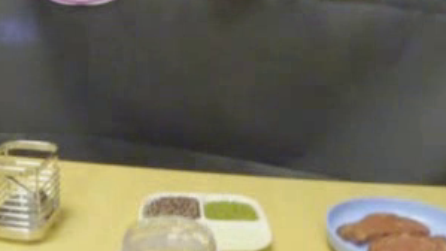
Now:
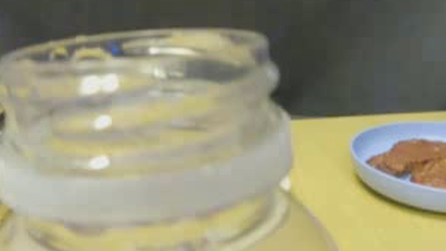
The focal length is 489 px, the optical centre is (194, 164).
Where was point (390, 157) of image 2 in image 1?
[357, 227]
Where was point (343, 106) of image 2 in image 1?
[341, 168]
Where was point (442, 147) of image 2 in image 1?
[405, 222]
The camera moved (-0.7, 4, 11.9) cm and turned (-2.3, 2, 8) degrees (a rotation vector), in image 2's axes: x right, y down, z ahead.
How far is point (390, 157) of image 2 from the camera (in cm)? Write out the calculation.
Match in image 1: (357, 227)
Lens distortion: too large to triangulate
Depth by eye: about 40.8 cm
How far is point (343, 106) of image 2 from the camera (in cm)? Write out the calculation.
Match in image 1: (341, 168)
Lens distortion: too large to triangulate
Depth by eye: about 74.8 cm
